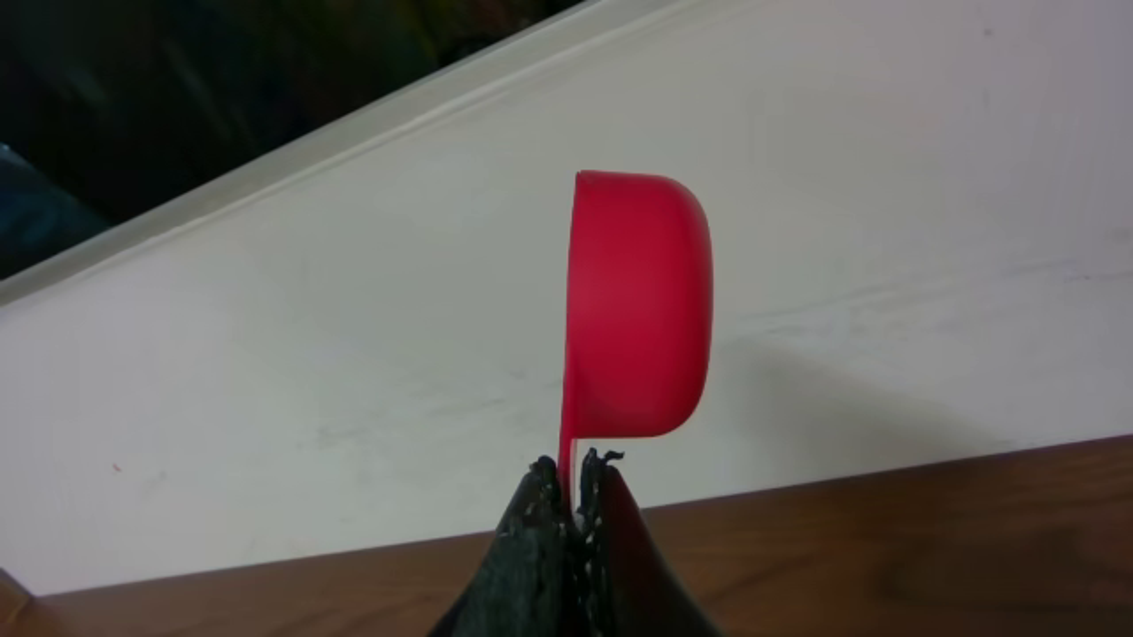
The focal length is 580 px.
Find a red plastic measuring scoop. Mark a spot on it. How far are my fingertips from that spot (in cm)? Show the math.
Where the fingertips would meet: pixel (559, 526), depth ≈ 9.5 cm
Red plastic measuring scoop: pixel (639, 276), depth ≈ 9.3 cm
Forward = object depth − fingertip depth = 9.3 − 9.5 = -0.2 cm
Right of the fingertips ≈ 1.3 cm
Down from the fingertips ≈ -4.1 cm
Total distance = √(forward² + right² + down²) = √((-0.2)² + 1.3² + (-4.1)²) = 4.3 cm
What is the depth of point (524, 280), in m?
0.413
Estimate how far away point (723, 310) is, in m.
0.395
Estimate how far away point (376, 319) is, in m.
0.454
